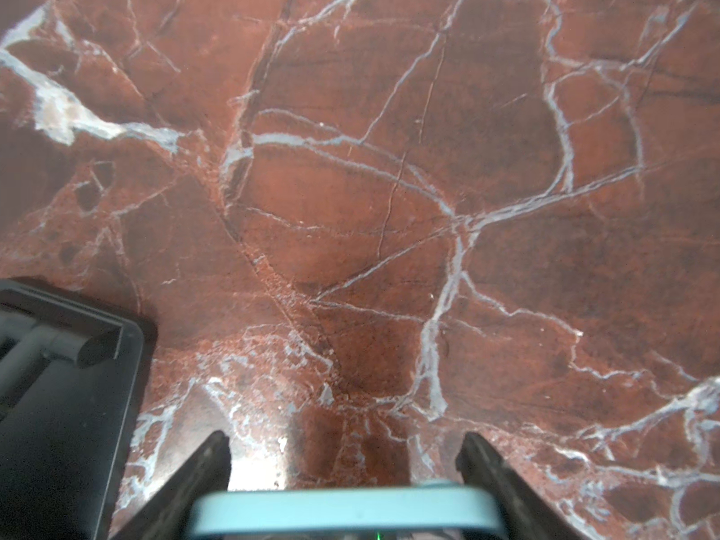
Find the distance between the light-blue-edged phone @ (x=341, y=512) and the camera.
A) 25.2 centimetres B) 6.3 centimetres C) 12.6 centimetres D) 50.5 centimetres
B)
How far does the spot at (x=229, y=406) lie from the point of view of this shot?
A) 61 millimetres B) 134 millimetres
B)
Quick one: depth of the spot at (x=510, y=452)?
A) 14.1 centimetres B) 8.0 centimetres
A)
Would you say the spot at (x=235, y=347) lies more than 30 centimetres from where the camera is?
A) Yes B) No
B)
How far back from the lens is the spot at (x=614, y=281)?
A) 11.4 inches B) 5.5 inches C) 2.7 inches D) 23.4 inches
B)
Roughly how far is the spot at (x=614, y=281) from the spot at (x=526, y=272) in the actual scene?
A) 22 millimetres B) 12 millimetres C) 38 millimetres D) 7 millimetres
C)
